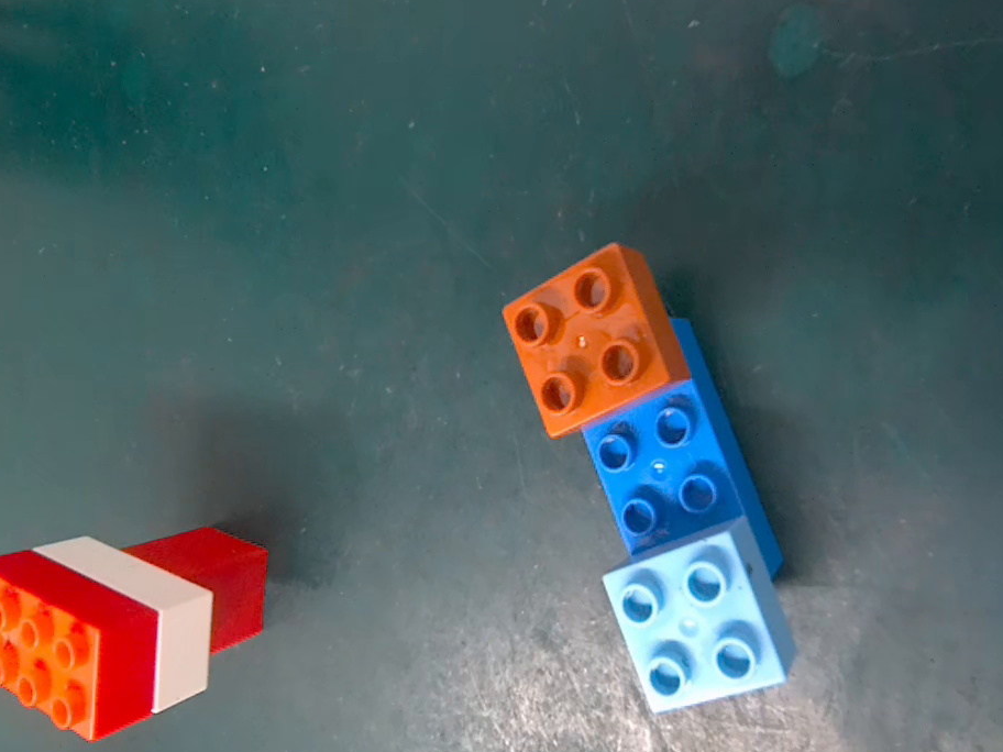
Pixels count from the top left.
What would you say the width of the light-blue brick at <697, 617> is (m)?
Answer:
Close to 0.034m.
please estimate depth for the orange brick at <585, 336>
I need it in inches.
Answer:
Close to 6.7in.
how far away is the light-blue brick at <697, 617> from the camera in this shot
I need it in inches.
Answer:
Its depth is about 6.4in.
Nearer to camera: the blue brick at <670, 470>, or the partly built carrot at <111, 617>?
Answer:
The blue brick is in front.
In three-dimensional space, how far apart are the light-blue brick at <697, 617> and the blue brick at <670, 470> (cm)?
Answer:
It comes to 3.6cm.
